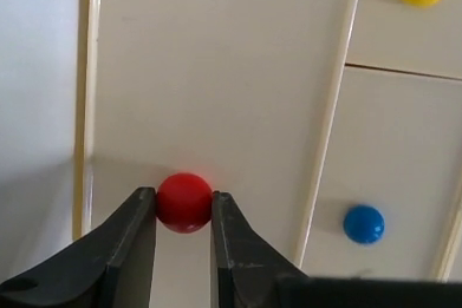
Suppose the picture is shown in a mirror. Does the blue knob then appear on the right? no
Would shoving the blue knob rightward bring it closer to the middle of the picture? no
